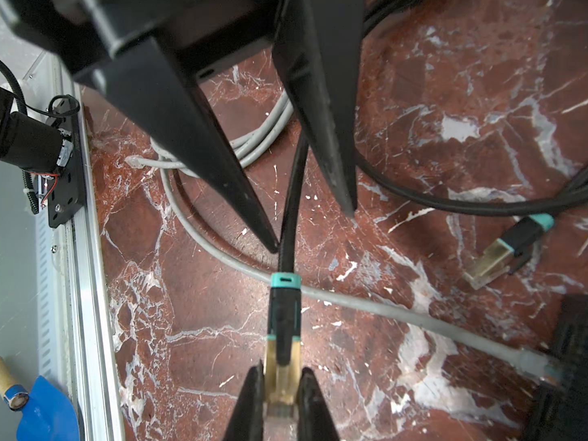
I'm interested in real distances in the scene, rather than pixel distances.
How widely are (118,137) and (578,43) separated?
1.359ft

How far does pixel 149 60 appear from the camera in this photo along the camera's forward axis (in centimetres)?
6.7

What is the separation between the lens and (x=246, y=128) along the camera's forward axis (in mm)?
244

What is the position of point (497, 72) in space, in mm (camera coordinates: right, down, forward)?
(118, -81, 168)

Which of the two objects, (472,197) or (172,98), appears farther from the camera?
(472,197)

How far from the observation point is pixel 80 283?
0.997 feet

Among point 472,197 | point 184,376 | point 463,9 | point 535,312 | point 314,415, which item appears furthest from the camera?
point 184,376

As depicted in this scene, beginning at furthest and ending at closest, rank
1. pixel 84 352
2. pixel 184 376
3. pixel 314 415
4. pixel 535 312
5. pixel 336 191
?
pixel 84 352, pixel 184 376, pixel 535 312, pixel 336 191, pixel 314 415

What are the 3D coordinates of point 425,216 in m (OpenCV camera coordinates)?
(0.077, -0.002, 0.168)

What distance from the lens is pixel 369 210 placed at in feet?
0.599

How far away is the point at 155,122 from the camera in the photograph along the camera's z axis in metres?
0.074

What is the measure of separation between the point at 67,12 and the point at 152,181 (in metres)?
0.241

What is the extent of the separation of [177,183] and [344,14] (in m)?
0.233

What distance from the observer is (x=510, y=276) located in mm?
146

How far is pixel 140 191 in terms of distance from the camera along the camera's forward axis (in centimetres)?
29.1

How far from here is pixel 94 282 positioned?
29.3cm

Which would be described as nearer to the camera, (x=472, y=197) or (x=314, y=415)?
(x=314, y=415)

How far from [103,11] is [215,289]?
0.189 meters

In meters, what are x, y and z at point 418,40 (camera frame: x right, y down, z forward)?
(0.084, -0.114, 0.193)

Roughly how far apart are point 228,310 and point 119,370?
13.7 cm

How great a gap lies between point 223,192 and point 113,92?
0.039 m

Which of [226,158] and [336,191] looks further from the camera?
[336,191]

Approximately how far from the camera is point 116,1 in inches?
2.47
